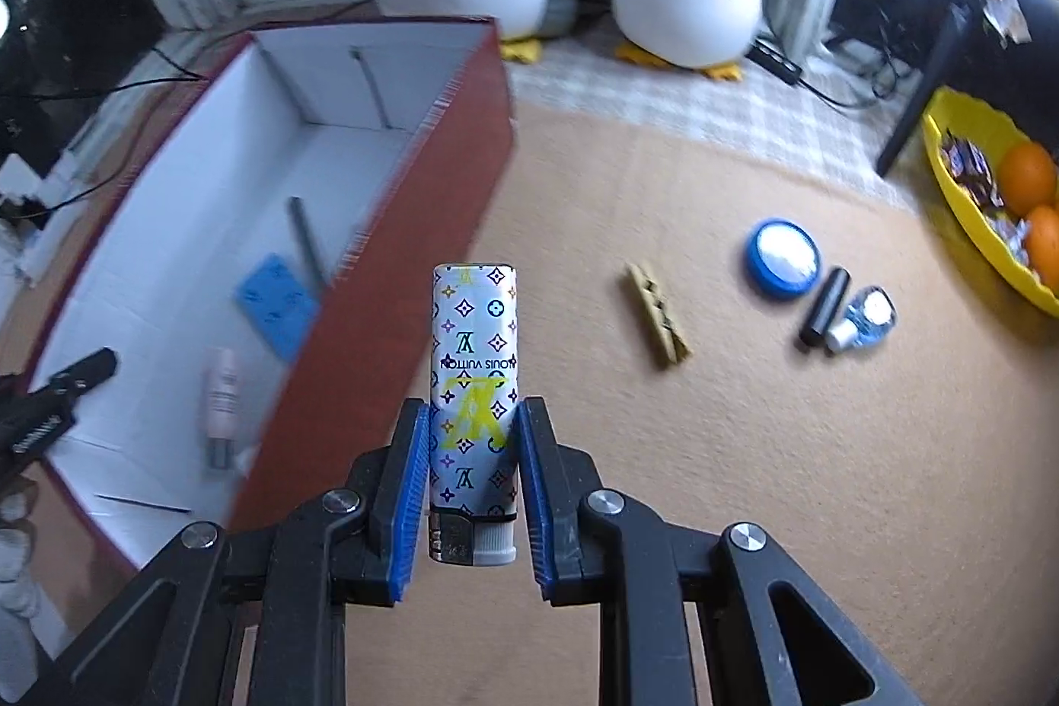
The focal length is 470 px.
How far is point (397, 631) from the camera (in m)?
0.186
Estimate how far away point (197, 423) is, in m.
0.252
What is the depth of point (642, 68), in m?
0.334
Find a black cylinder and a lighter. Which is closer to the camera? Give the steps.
Black cylinder: at (831, 295), depth ≈ 21.0 cm
Lighter: at (476, 395), depth ≈ 11.5 cm
Compare the depths: 11.5 < 21.0
Closer: lighter
